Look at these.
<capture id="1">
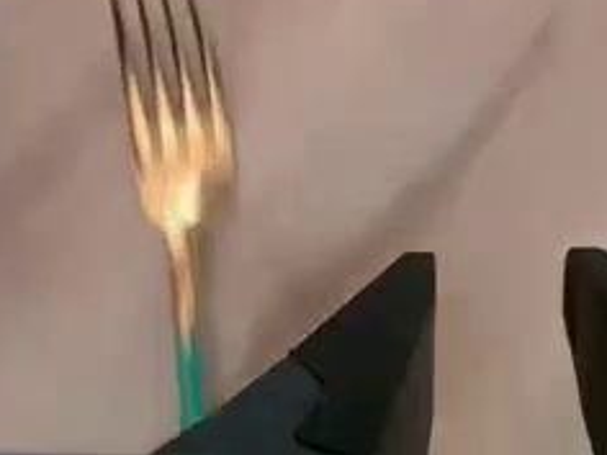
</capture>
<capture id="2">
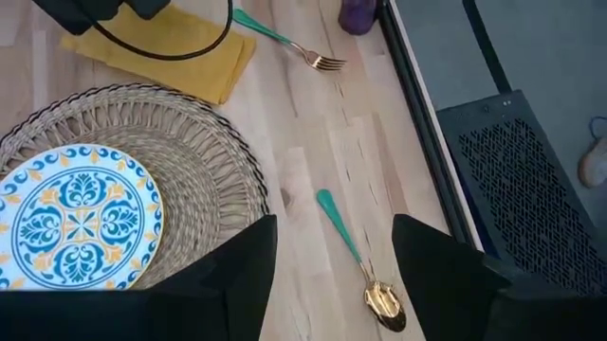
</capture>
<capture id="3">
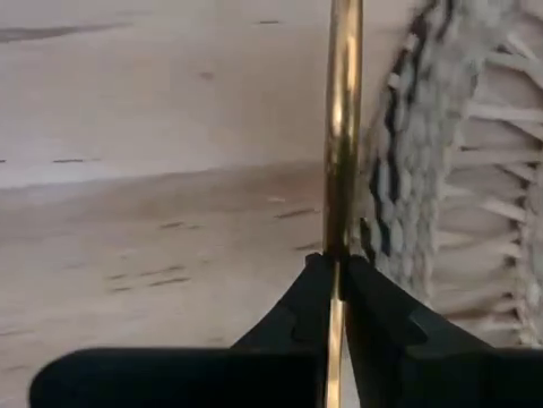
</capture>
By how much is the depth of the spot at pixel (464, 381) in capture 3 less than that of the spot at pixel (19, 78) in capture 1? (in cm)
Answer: 20.0 centimeters
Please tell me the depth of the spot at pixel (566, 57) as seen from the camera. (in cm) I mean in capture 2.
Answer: 153.4 centimeters
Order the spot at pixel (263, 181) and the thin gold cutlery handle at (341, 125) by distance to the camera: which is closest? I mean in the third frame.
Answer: The thin gold cutlery handle at (341, 125)
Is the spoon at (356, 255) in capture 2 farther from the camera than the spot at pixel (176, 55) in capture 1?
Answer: Yep
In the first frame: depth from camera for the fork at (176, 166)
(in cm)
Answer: 22.7 centimeters
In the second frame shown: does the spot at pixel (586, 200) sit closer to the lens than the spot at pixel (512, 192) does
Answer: Nope
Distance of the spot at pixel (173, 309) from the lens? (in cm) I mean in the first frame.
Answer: 22.3 centimeters
